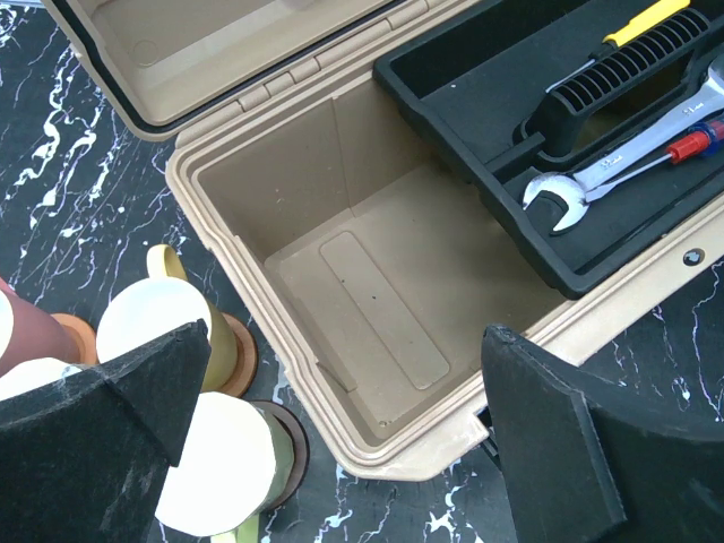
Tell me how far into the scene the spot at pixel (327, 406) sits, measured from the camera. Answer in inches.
10 inches
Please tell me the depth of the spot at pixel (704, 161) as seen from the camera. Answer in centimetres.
34 centimetres
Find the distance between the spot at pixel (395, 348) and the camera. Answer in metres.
0.43 metres
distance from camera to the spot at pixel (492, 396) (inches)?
5 inches
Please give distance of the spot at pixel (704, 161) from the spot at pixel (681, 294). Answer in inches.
6 inches
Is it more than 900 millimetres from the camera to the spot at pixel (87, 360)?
no
